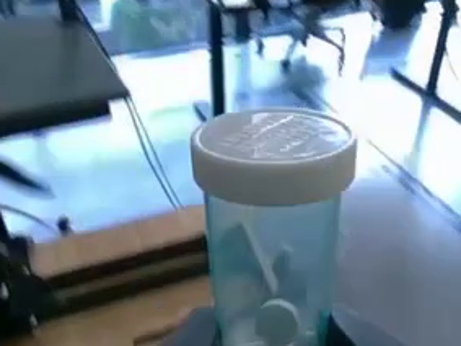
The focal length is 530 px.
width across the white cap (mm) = 24
